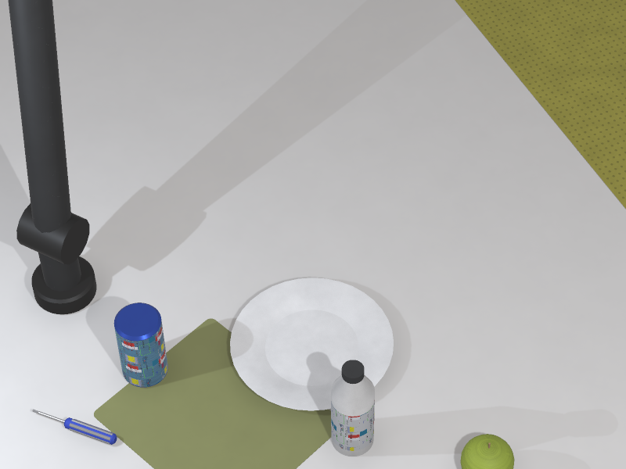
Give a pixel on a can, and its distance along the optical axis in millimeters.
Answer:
[141, 345], 2349 millimeters

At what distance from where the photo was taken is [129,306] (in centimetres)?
237.4

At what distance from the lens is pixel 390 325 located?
247.6 centimetres

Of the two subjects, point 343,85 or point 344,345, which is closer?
point 344,345

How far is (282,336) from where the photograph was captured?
2.482m

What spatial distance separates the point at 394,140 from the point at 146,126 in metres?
0.404

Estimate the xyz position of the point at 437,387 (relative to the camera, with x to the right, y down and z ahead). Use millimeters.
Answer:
(179, 219, 2427)

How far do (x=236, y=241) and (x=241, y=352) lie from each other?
0.222 m

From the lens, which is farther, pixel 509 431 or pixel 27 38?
pixel 509 431

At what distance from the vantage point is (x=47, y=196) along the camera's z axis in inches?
92.55

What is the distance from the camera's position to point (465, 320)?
2.502 m

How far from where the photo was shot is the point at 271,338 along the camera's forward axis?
248.0cm

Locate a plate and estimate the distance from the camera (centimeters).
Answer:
(308, 341), 247.6 centimeters

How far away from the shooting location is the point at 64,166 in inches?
91.99

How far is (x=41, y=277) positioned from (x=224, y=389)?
332mm

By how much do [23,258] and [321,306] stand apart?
1.528 feet

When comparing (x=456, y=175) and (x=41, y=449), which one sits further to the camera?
(x=456, y=175)

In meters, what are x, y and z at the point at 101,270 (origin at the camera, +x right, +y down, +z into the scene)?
(-0.321, 0.054, 2.571)

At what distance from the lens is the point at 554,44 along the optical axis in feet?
13.019
